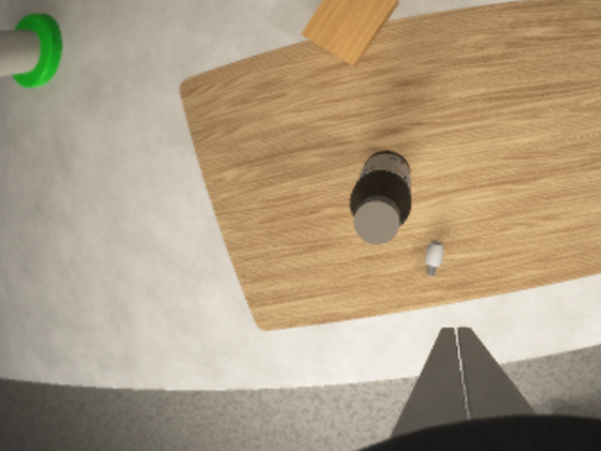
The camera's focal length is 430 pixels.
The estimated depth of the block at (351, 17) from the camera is 0.324 metres.
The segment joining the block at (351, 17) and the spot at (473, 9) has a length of 0.110 metres.
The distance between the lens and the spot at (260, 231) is 0.447 metres.
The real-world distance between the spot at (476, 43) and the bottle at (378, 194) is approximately 0.179 metres.
